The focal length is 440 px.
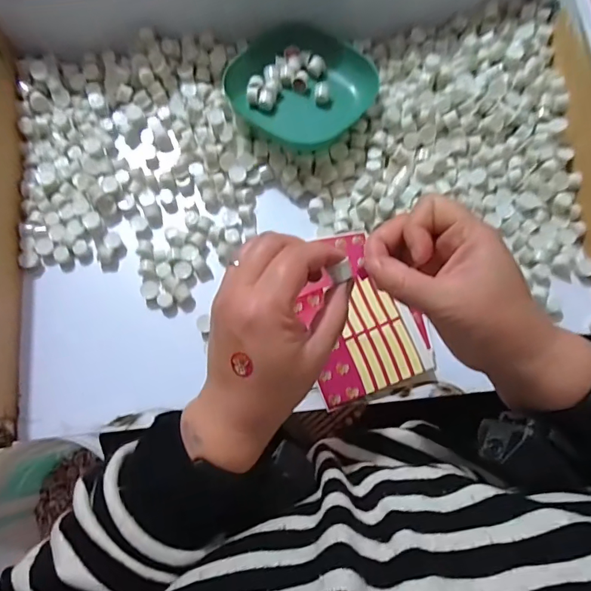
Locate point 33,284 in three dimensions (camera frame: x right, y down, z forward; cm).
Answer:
(-25.6, -1.0, 41.3)

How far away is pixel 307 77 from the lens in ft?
1.530

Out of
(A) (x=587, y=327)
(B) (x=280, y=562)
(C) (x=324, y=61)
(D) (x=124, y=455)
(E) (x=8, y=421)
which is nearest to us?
(B) (x=280, y=562)

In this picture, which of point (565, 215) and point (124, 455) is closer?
point (124, 455)

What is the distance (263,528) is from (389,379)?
0.188 m

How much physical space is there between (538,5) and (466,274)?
0.400 metres

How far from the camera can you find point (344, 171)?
44.7cm

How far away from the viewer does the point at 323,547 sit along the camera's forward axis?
0.218 metres

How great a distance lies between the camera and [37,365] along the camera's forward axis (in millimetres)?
392

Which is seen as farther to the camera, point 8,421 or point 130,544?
point 8,421

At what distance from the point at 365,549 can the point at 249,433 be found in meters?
0.085

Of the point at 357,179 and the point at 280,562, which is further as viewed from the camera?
the point at 357,179

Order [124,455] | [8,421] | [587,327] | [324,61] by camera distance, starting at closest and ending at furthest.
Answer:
[124,455] → [8,421] → [587,327] → [324,61]

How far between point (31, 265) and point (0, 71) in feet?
0.627

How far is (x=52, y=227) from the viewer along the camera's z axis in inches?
16.73

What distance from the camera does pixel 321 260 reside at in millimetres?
251

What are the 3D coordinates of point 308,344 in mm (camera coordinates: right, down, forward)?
(7, 28, 246)

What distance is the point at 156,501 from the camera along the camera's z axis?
24.6 cm

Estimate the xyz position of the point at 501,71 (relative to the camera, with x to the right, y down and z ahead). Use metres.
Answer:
(0.207, -0.225, 0.464)

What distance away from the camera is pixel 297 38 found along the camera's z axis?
0.474 metres

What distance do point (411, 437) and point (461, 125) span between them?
320 mm

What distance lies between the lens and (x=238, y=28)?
485mm

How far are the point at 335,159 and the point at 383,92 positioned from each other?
104 mm
